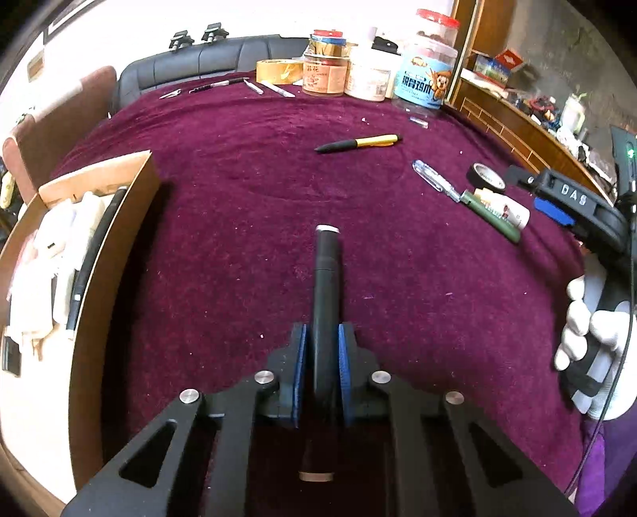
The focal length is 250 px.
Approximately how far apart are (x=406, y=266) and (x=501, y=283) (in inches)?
3.67

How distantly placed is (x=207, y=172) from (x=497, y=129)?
116.5 centimetres

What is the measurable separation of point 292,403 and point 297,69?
1.792 feet

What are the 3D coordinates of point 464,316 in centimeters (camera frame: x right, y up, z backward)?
(9.7, -3.2, -14.1)

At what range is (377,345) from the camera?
126 millimetres

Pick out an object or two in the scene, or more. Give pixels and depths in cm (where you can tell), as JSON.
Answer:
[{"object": "tape roll", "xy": [279, 72], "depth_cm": 36.8}, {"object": "chair", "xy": [52, 131]}, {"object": "long black marker", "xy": [325, 278], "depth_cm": 13.5}, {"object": "cardboard box", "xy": [120, 239], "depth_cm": 12.0}, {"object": "black sofa", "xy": [207, 64]}]

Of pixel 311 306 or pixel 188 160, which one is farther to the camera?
pixel 188 160

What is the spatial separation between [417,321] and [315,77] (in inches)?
16.00

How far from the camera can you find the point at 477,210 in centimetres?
20.3

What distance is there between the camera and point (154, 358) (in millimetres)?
104

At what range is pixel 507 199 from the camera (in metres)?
0.19

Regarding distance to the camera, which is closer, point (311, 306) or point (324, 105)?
point (311, 306)

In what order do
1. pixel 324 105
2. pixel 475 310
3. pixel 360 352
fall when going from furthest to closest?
1. pixel 324 105
2. pixel 475 310
3. pixel 360 352

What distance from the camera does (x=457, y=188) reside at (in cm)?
22.9

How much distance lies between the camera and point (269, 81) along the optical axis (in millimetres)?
383

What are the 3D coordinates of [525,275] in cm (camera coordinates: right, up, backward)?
(19.6, -0.6, -17.1)

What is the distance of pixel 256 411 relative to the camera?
0.06 metres

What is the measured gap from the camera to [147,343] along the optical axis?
10.8 cm
